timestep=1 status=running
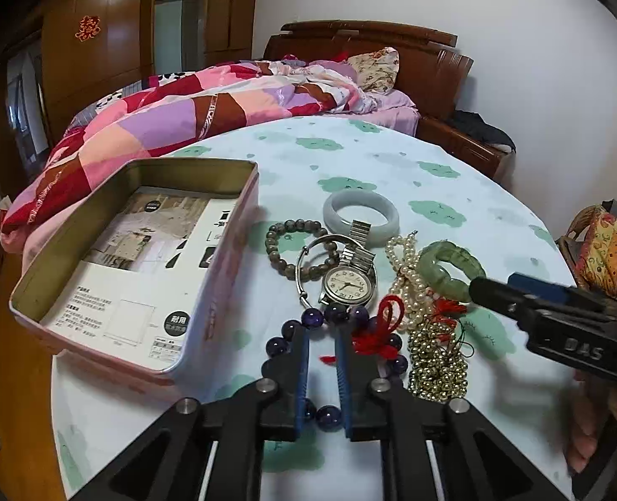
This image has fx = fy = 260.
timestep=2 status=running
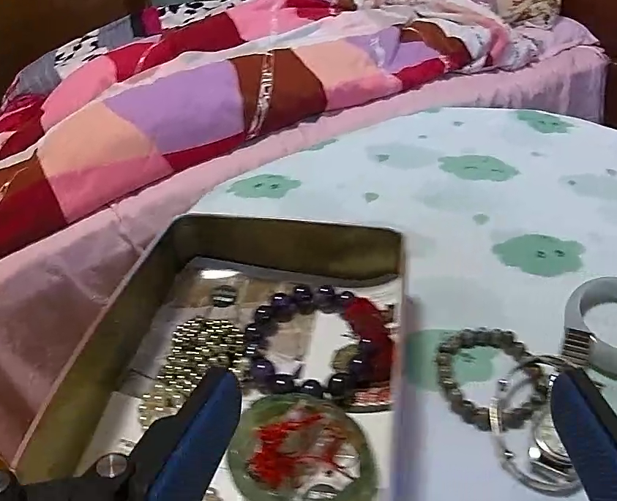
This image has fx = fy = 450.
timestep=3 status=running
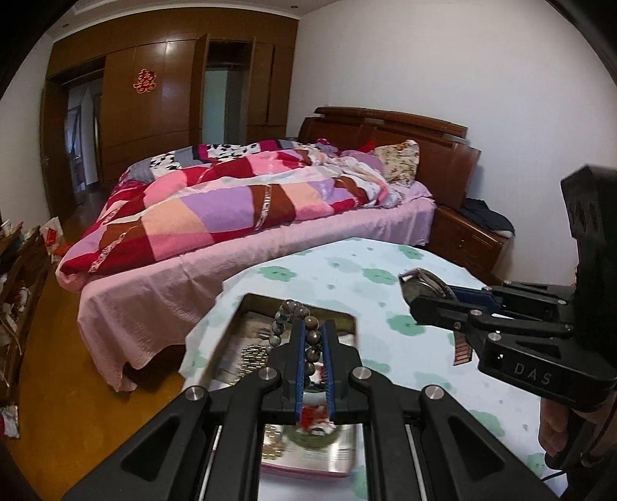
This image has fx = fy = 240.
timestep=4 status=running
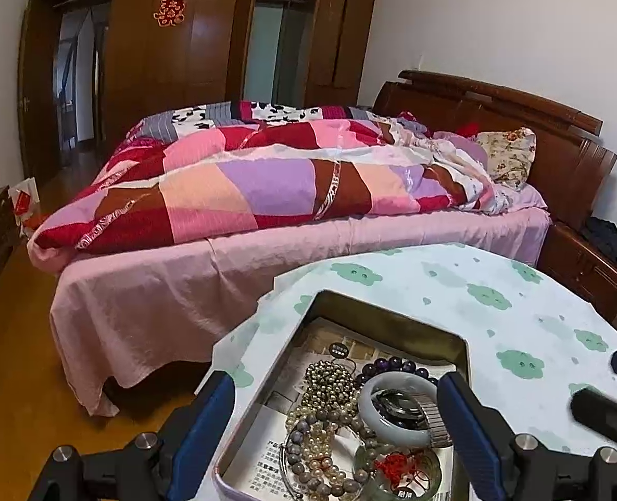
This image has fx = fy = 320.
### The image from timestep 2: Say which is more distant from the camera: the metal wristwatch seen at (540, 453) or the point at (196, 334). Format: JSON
{"result": "point at (196, 334)"}

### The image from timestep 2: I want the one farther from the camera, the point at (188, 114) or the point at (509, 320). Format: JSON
{"result": "point at (188, 114)"}

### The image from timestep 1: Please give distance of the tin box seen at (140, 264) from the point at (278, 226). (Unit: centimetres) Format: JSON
{"result_cm": 12.3}

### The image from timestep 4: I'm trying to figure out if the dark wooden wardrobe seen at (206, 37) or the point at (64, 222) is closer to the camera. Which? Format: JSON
{"result": "point at (64, 222)"}

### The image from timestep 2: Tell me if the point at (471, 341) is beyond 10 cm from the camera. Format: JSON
{"result": true}

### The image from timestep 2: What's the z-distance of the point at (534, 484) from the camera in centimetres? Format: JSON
{"result_cm": 16.3}

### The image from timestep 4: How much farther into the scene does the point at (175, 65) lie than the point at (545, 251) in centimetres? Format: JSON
{"result_cm": 118.5}

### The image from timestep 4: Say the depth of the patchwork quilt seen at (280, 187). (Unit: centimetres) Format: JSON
{"result_cm": 81.2}

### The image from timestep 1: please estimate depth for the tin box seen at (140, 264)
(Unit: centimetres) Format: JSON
{"result_cm": 17.6}

